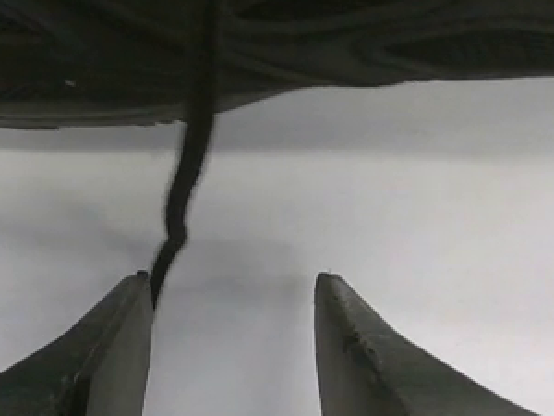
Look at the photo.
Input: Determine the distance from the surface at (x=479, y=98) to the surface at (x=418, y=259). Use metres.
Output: Best guess: 0.038m.
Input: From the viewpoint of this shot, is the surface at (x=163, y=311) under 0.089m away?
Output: No.
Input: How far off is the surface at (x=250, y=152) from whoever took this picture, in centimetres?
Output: It's roughly 16.0cm from the lens.
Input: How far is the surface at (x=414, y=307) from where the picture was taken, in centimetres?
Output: Estimated at 17.0cm.
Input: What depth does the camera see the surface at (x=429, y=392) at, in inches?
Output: 3.5in, roughly.
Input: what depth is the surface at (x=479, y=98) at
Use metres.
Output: That's 0.157m.
